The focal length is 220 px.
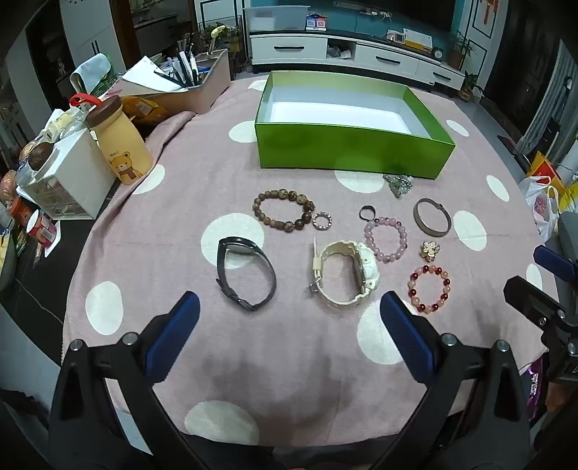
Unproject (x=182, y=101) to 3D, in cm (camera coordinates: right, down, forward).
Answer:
(-21.5, -25.7, 35.5)

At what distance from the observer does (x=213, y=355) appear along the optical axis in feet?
0.579

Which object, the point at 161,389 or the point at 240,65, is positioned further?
the point at 240,65

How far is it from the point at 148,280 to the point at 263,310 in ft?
0.453

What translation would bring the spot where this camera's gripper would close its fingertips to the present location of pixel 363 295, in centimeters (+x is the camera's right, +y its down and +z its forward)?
(6.5, 2.2, 4.8)

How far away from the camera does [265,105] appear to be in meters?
0.304

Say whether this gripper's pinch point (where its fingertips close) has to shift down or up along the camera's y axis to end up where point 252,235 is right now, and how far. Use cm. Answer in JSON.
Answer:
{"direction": "up", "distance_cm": 2.7}

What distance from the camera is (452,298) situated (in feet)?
0.652

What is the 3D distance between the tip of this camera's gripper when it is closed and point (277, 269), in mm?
95

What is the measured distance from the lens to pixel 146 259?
22.7 cm

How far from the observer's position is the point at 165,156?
322 millimetres

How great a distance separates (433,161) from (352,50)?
70.84 inches

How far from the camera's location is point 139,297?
20.1 centimetres

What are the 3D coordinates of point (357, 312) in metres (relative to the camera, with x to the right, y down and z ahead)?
(0.067, 0.082, 0.199)

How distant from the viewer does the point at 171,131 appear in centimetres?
33.6

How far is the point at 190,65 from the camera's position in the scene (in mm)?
340

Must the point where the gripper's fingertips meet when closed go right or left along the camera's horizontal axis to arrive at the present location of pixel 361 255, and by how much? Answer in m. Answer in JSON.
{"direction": "right", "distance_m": 0.066}

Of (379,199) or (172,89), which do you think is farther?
(172,89)

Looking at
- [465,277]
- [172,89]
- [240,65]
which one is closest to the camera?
[465,277]

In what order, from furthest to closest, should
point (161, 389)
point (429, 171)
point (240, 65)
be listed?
point (240, 65) > point (429, 171) > point (161, 389)

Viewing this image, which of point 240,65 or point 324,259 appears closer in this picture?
point 324,259

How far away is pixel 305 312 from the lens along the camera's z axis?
20.1 centimetres

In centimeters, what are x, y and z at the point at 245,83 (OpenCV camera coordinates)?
(-11.0, -36.7, 46.5)

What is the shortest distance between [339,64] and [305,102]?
1.575 metres

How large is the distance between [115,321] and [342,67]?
6.832ft

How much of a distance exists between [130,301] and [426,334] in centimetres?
27.2

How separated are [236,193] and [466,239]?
326 mm
